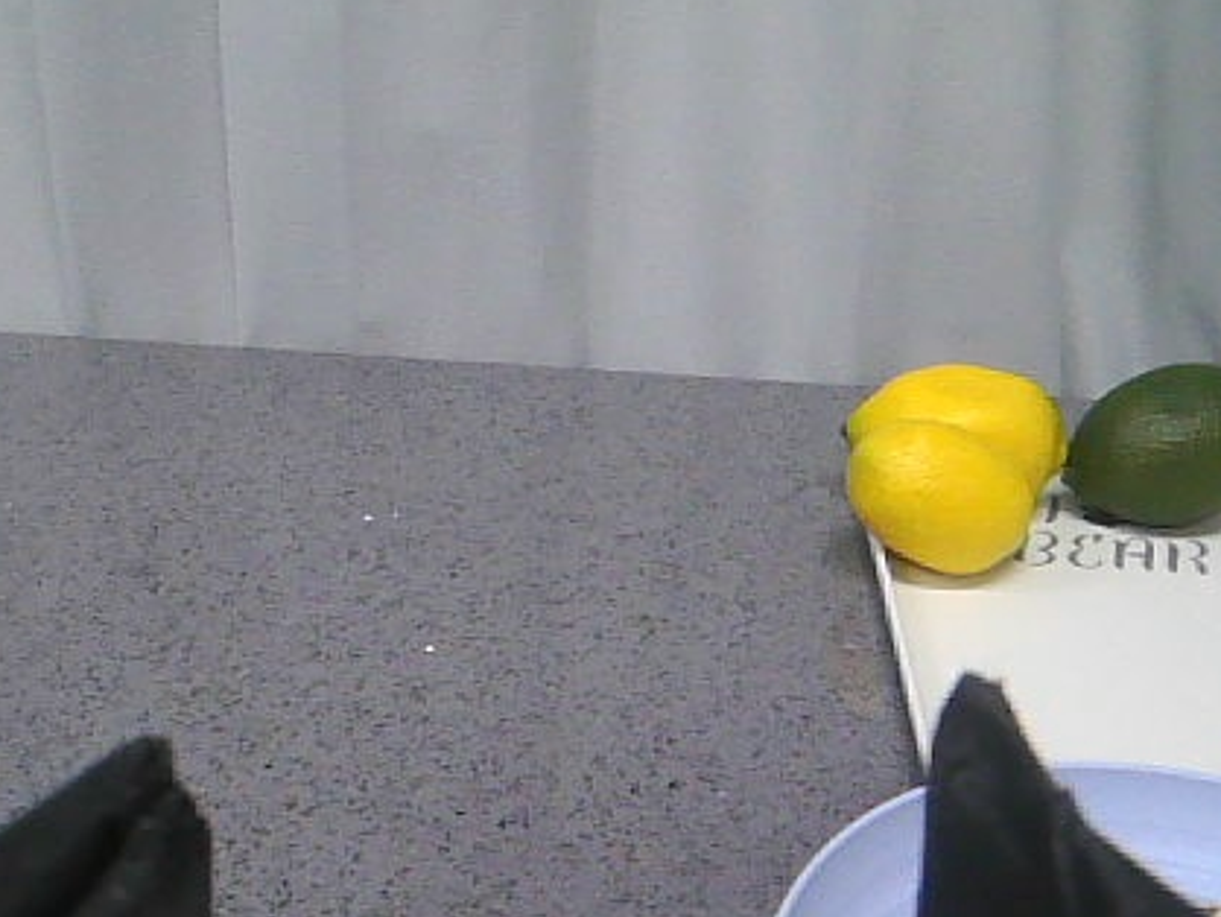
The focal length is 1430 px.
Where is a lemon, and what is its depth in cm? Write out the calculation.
Position in the image: (939, 495)
Edges: (848, 459), (1027, 531)
Apparent size = sqrt((1027 - 848)^2 + (531 - 459)^2) = 193 px
True size: about 7.4 cm
Depth = focal length * true size / apparent size = 1430 * 7.4 / 193 = 54.8 cm
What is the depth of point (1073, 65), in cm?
68.0
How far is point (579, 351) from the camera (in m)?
0.763
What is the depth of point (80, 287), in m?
0.753
